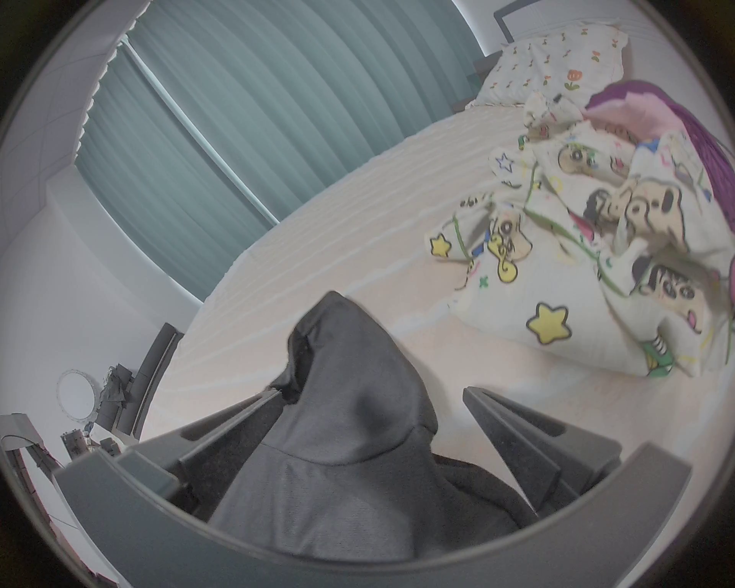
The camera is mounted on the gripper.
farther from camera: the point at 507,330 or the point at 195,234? The point at 195,234.
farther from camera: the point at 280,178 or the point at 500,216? The point at 280,178.
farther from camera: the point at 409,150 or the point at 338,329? The point at 409,150.
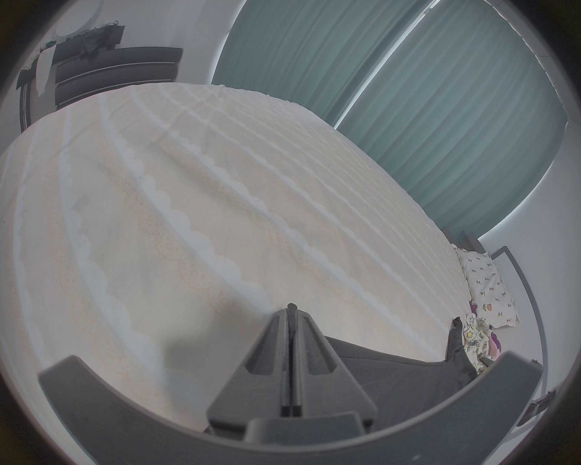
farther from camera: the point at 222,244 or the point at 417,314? The point at 417,314.
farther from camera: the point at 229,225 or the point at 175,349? The point at 229,225.
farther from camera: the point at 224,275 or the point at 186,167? The point at 186,167.
